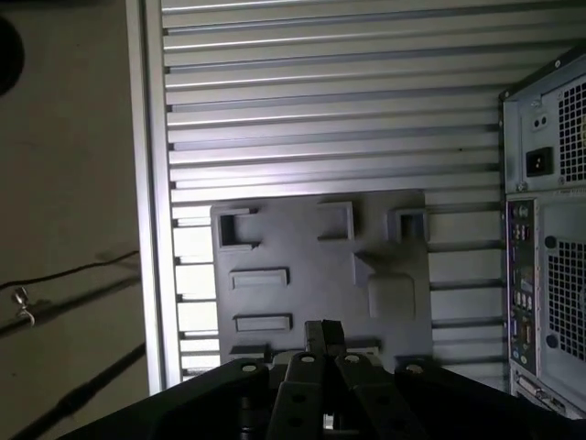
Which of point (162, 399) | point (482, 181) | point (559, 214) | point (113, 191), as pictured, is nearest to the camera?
point (162, 399)

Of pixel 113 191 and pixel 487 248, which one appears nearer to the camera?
pixel 487 248

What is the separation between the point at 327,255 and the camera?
0.37 metres

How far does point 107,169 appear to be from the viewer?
1193 mm

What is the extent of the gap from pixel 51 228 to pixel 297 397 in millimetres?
1385

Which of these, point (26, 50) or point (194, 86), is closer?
point (194, 86)

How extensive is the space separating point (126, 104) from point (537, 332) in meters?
1.25

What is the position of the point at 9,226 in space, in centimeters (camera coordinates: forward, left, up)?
(122.0, 96.8, -1.0)

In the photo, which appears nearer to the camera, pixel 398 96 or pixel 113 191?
pixel 398 96

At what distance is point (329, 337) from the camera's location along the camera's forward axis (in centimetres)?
14.8

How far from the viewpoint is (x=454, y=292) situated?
0.37 meters

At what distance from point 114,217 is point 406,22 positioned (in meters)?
1.11

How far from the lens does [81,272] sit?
1203 mm

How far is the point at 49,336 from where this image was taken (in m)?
1.21

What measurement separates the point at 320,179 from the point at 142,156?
187mm

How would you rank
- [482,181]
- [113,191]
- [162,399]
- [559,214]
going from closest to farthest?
[162,399] → [559,214] → [482,181] → [113,191]

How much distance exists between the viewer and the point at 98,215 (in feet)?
3.93

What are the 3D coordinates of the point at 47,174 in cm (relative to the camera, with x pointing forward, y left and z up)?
(121.0, 83.3, 16.6)

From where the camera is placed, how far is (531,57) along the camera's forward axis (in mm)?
358

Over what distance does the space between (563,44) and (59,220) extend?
136.8cm

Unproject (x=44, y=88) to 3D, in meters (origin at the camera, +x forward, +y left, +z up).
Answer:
(1.201, 0.837, 0.454)

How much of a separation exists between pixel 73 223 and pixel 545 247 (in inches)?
51.65

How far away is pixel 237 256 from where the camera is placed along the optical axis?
368 mm
